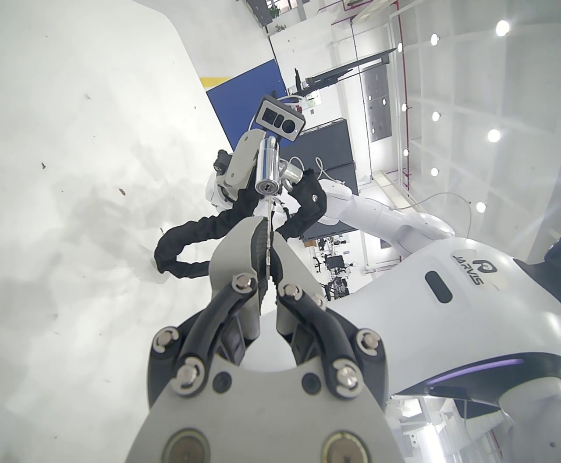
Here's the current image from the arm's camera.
Okay, pixel x=103, y=362 versus pixel x=278, y=171: which one's closer to the camera?
The closer one is pixel x=278, y=171.
Okay, pixel x=97, y=379 versus the silver lock cylinder seen at x=267, y=169: which one's closer to the camera?
The closer one is the silver lock cylinder seen at x=267, y=169.
Okay, pixel x=301, y=57 versus pixel x=340, y=126: which one's closer to the camera?
The closer one is pixel x=340, y=126.
Okay, pixel x=154, y=114 versus pixel x=406, y=140: which one's closer to the camera?
The closer one is pixel x=154, y=114.
The silver lock cylinder seen at x=267, y=169 is how far from pixel x=340, y=126?
155.0 inches
